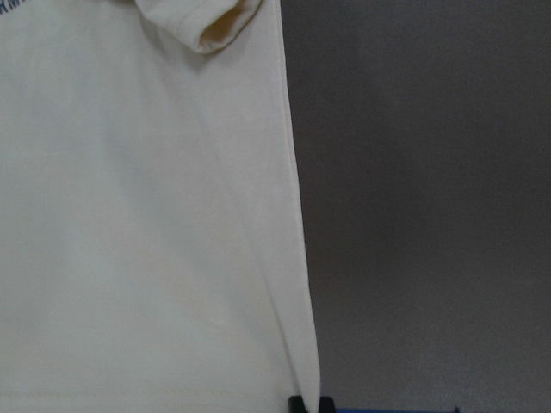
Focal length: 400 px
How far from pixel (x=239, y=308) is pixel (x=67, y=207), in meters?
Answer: 0.120 metres
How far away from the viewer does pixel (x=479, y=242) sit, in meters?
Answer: 0.207 metres
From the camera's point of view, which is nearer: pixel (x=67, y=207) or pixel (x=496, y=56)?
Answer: pixel (x=496, y=56)
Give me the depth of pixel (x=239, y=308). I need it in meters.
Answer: 0.220 metres
